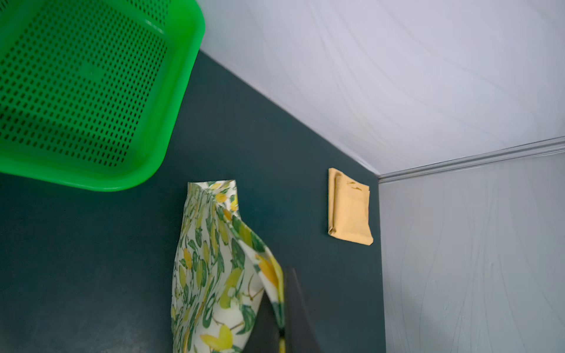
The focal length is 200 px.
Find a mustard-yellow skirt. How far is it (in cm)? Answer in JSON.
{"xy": [350, 210], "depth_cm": 66.6}
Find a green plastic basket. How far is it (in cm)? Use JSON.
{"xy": [180, 90], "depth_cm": 33.9}
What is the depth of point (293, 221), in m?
0.546
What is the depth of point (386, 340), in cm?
69.0
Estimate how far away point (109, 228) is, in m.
0.315
